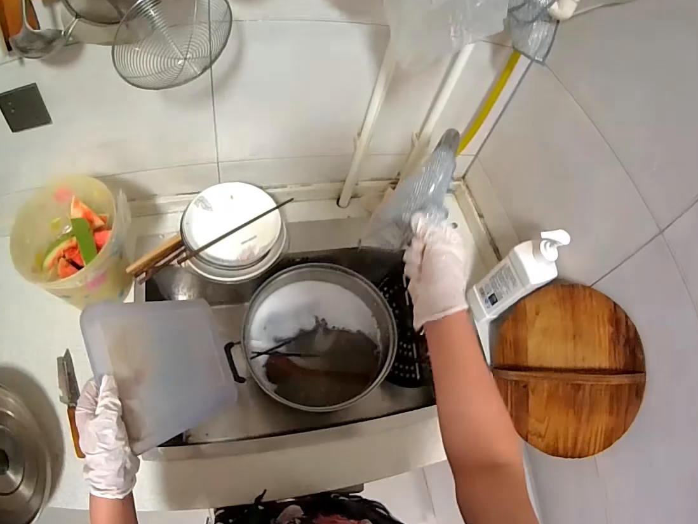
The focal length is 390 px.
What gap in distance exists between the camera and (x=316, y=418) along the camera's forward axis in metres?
0.83

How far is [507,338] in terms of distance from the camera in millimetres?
731

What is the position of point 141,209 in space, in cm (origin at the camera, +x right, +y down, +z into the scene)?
(-43.9, -11.2, 74.2)

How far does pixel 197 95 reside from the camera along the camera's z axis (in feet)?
1.83

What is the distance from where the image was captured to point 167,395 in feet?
1.33

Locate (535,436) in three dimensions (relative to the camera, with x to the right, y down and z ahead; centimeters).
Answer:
(37.0, 34.1, 65.1)

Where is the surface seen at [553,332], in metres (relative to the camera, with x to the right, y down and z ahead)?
(0.372, 0.127, 0.635)

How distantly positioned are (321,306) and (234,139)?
0.42 m

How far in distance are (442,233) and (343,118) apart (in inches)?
14.44

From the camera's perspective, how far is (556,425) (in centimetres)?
61.2

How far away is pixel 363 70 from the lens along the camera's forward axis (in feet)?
2.00

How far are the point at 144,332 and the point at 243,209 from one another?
0.36m

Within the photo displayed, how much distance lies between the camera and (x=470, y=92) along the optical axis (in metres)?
0.72

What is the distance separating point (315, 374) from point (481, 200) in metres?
0.56

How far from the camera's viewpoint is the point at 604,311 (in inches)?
21.51

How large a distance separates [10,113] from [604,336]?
1.06m

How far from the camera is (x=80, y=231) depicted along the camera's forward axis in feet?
1.77

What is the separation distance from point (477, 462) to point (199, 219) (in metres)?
0.61
